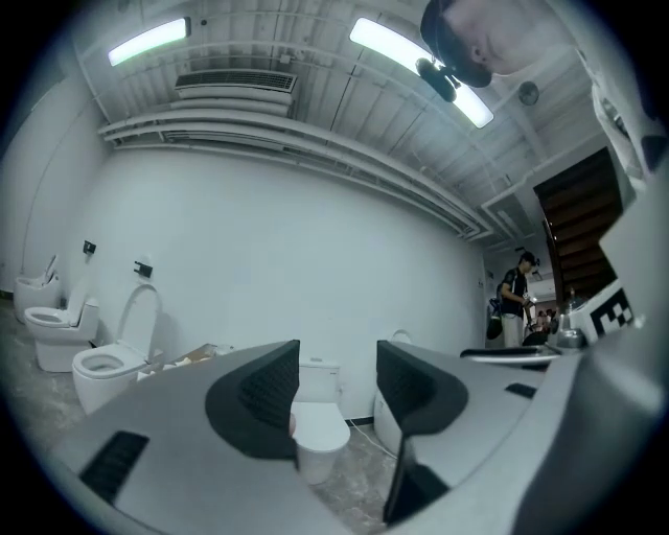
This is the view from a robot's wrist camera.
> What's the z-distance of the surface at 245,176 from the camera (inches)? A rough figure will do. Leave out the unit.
52
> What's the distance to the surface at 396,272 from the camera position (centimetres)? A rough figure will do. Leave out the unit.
160
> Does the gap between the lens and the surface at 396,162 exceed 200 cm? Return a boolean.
false
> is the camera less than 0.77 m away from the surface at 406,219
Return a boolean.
false
